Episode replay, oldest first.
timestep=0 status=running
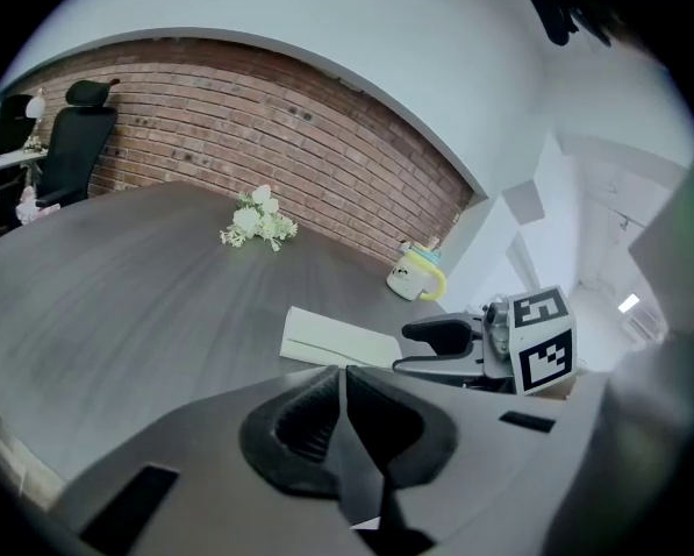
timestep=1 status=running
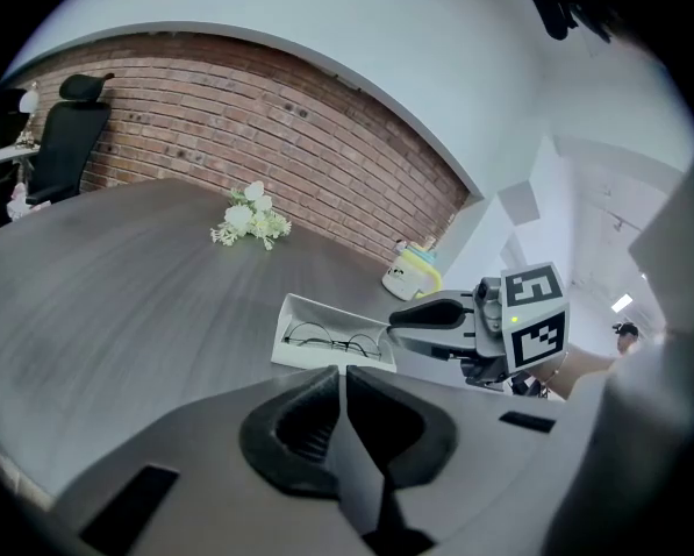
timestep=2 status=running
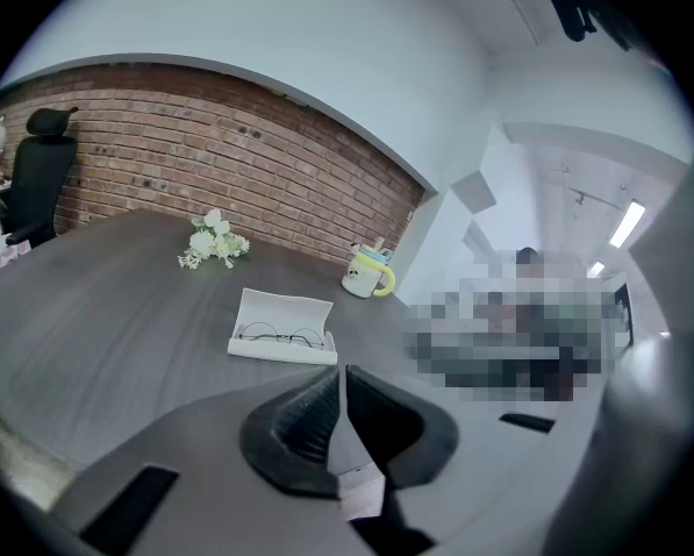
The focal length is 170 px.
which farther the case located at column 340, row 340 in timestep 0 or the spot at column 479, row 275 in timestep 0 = spot at column 479, row 275 in timestep 0
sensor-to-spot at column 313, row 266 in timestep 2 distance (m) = 0.68
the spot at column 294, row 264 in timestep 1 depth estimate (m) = 0.37
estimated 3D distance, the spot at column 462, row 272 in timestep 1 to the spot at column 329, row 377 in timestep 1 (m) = 1.19
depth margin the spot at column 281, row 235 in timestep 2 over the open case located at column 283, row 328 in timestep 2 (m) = 0.58
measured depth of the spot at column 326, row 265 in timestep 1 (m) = 0.46
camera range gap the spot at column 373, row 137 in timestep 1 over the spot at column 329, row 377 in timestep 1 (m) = 0.60
